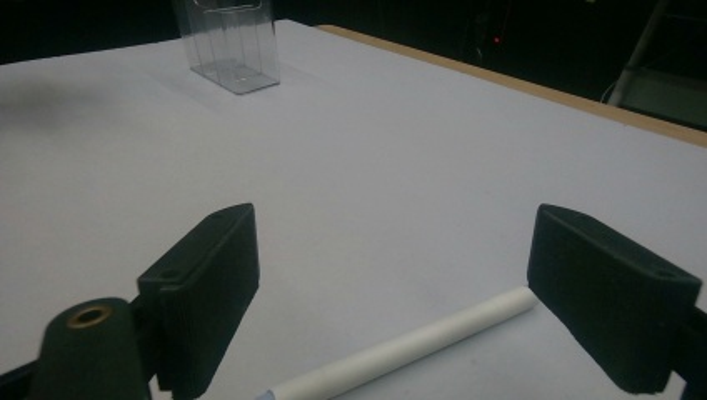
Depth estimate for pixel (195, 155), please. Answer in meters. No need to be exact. Roughly 0.30 m.
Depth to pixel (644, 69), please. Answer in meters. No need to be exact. Roughly 1.40 m.
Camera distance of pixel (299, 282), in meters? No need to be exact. Roughly 0.20 m.
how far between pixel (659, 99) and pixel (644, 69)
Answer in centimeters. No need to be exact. Roughly 13 cm.
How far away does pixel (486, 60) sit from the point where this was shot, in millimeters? Roughly 1980 mm.
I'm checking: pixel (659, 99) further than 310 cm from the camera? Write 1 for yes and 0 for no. 0
